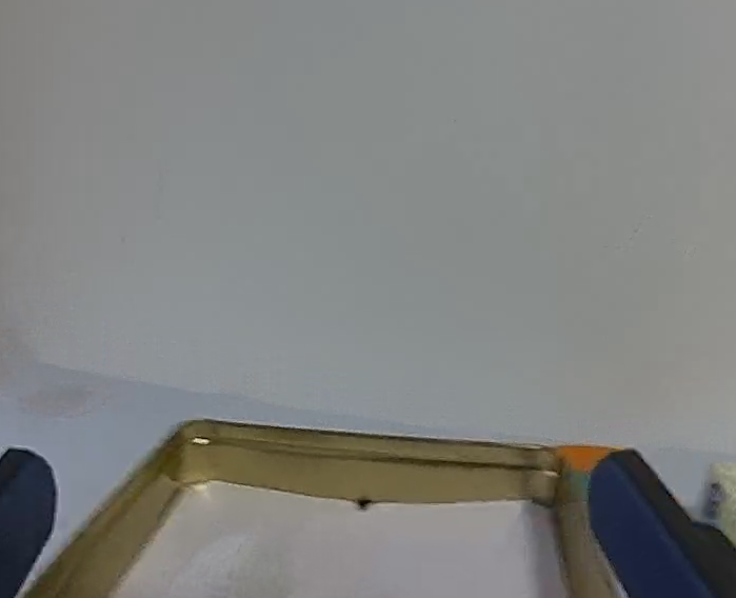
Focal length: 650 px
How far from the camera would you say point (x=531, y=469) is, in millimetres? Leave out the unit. 301
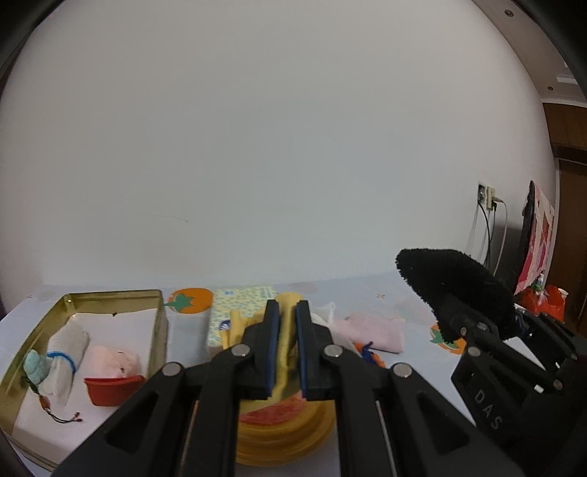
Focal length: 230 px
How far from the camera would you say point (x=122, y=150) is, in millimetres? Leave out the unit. 301
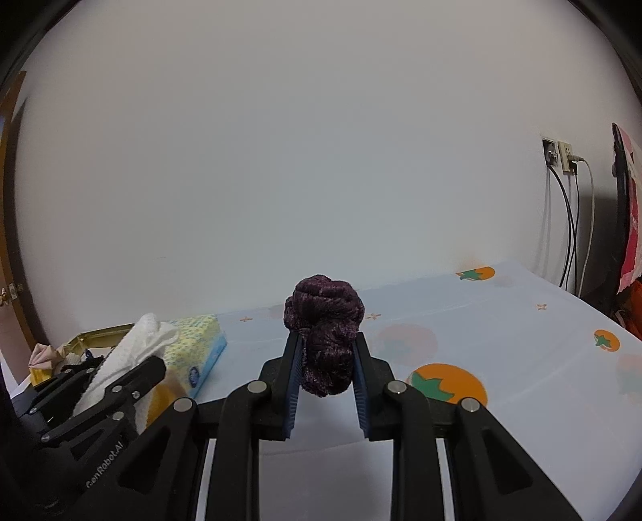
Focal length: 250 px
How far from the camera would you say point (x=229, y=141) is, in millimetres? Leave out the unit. 345
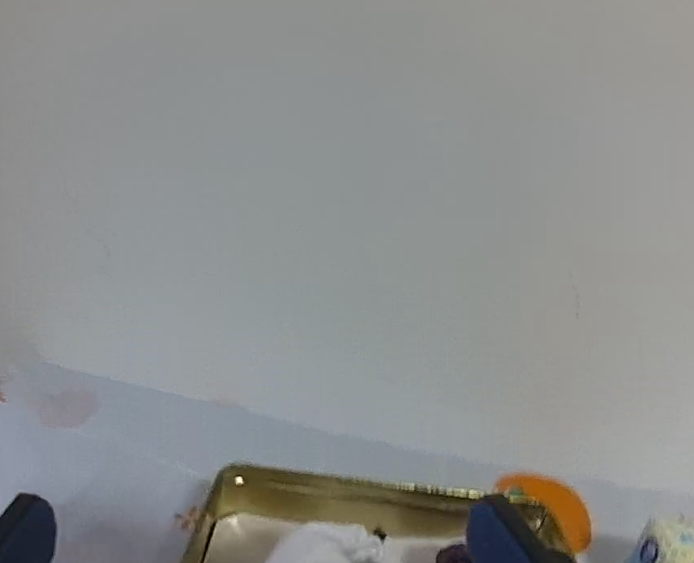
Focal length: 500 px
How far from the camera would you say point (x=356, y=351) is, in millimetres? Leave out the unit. 380
